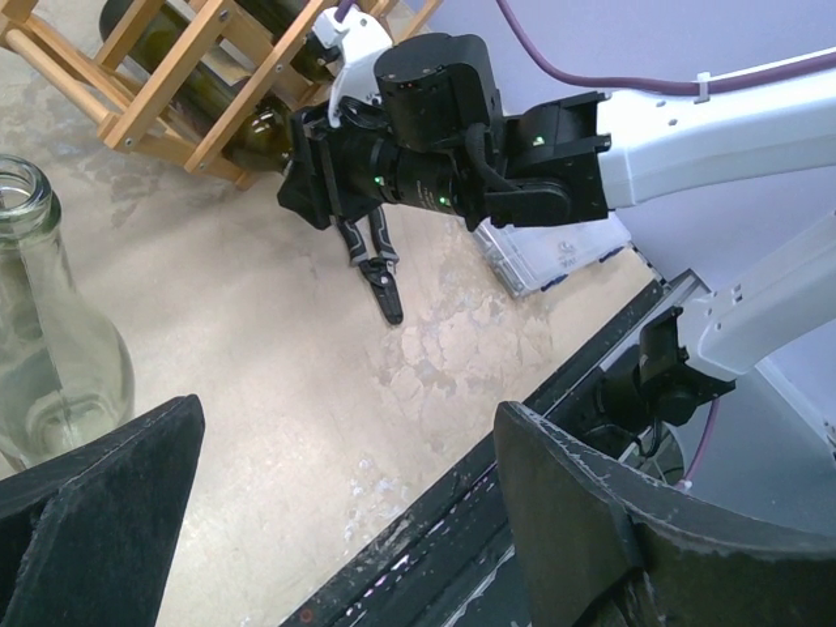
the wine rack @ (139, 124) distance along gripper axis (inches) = 10.3
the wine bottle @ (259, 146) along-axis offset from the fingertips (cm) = 37.4
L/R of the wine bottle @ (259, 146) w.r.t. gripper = left
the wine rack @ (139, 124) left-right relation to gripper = left
